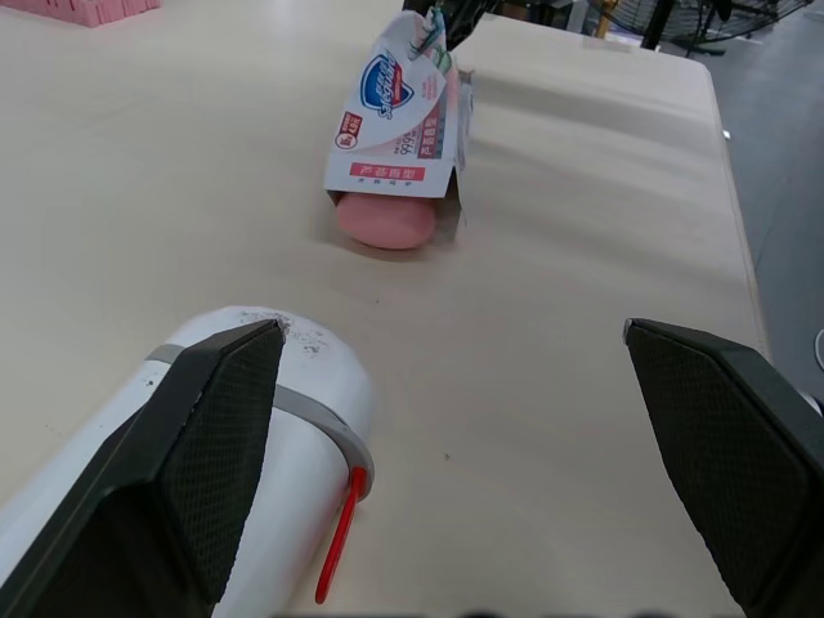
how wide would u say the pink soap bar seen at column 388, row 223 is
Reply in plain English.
The breadth of the pink soap bar seen at column 388, row 223 is about 0.024 metres.
